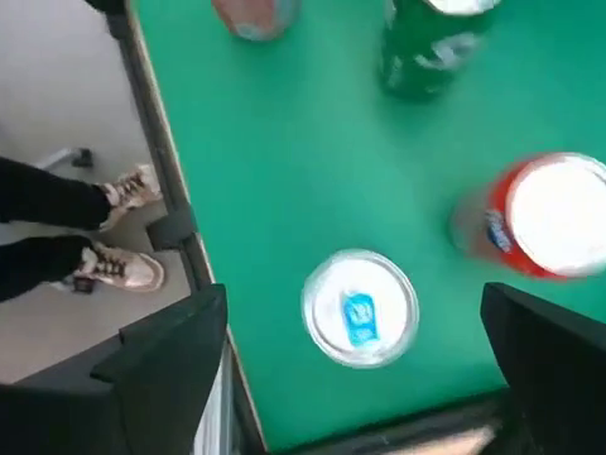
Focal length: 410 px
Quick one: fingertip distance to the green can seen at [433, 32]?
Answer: 175 millimeters.
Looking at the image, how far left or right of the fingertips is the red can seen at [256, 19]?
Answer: 53 millimeters left.
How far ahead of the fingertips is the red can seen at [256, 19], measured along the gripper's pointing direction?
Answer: 238 millimeters.
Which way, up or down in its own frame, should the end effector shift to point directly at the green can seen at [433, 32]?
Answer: Up.
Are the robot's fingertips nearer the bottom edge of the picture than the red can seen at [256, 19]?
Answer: Yes.
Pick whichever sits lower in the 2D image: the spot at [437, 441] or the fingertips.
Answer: The spot at [437, 441].
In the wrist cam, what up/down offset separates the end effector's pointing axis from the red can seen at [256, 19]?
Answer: 95 millimeters up.
